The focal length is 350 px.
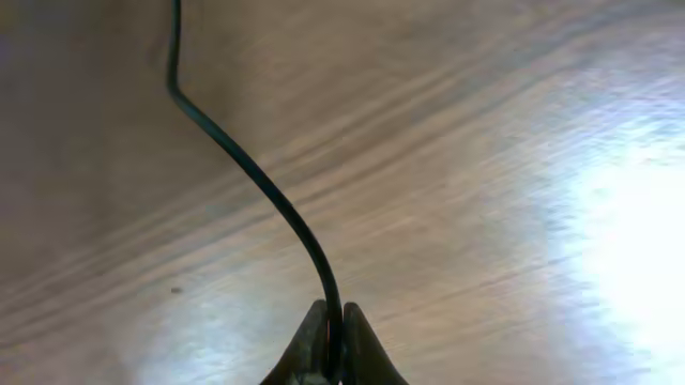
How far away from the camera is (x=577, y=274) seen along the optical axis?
0.151m

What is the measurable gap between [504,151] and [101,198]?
19.6 centimetres

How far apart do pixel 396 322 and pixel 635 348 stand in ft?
0.358

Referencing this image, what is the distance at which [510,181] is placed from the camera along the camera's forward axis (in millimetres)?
142

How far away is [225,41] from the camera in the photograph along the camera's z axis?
0.464 ft

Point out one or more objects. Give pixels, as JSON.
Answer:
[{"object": "single cord", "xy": [268, 193]}]

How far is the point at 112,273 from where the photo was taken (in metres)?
0.196

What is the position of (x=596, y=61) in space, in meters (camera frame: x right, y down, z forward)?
(0.092, -0.046, 0.122)

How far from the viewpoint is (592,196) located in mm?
139

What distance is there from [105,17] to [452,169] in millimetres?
160

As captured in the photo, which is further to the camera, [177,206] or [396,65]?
[177,206]

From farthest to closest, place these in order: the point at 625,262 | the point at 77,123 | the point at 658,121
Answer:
the point at 77,123 > the point at 625,262 > the point at 658,121

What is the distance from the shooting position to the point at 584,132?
131 mm

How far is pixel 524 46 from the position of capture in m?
0.124

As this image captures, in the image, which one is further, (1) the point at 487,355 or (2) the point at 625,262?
(1) the point at 487,355

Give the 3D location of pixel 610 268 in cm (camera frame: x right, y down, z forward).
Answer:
(11.7, 3.3, 14.8)

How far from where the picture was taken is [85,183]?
7.00 inches

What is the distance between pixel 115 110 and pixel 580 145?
20.1 cm
